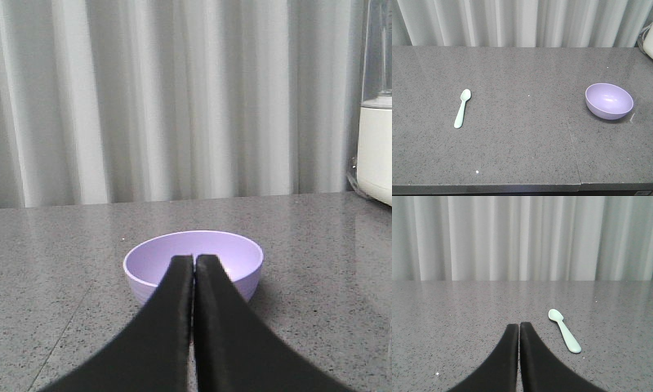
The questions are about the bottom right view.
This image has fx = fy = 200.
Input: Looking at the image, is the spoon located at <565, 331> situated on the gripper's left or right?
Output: right
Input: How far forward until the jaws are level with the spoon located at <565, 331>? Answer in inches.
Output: 9.2
